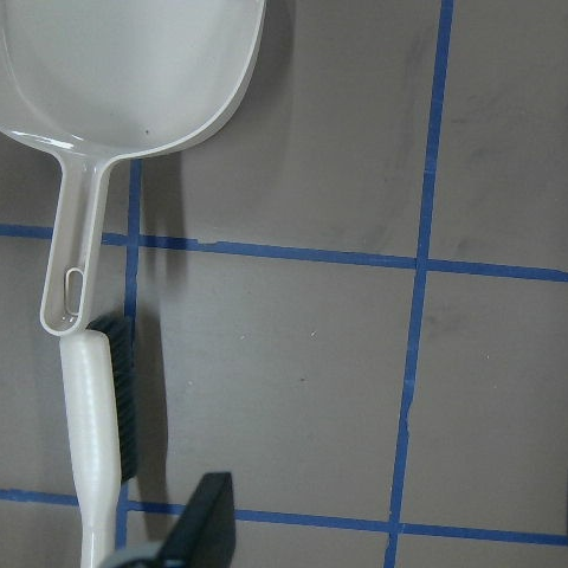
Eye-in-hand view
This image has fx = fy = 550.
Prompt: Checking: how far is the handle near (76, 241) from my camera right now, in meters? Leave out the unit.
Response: 0.398

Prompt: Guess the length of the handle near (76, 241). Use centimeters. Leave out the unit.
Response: 13.0

